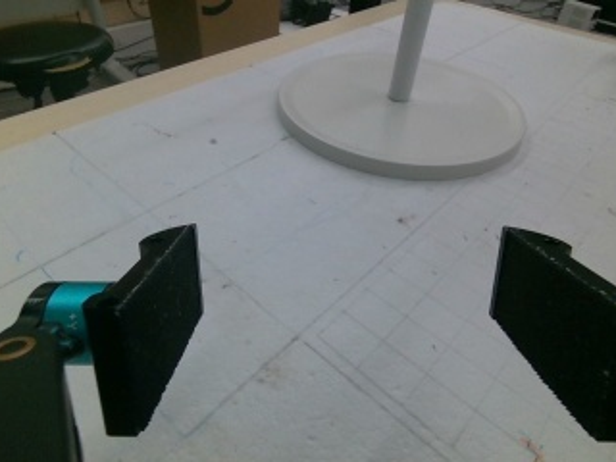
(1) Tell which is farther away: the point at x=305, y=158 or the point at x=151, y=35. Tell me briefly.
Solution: The point at x=151, y=35 is deeper.
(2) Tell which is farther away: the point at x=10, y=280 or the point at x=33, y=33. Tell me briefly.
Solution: The point at x=33, y=33 is deeper.
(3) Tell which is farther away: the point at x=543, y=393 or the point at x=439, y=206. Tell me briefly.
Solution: The point at x=439, y=206 is deeper.
